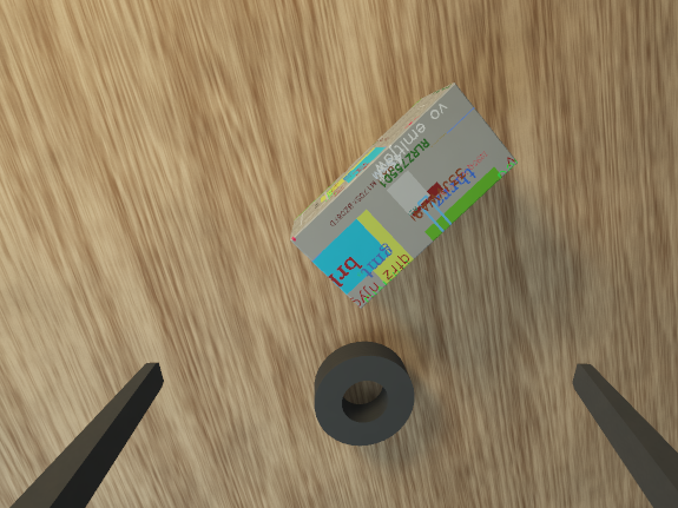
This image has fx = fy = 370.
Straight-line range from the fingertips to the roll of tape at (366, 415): 18.8 cm.
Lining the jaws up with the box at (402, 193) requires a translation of 1.9 cm to the right and 1.8 cm up.
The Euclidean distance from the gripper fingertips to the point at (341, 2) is 20.9 cm.
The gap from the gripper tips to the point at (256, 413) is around 20.4 cm.
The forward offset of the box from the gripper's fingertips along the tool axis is 10.2 cm.
